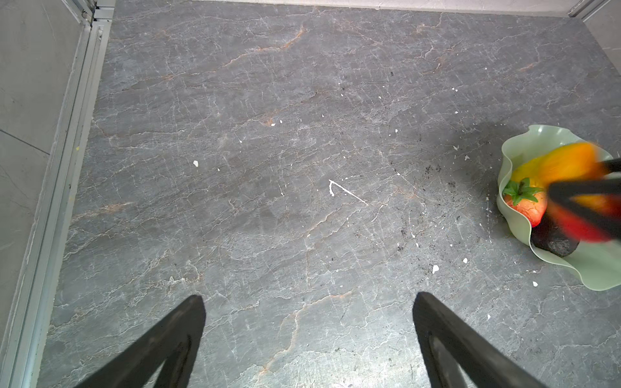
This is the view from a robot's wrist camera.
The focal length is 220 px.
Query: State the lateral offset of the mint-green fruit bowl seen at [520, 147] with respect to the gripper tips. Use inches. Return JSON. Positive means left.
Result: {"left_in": -13.4}
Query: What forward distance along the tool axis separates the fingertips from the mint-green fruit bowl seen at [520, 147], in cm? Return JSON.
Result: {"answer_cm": 27.7}
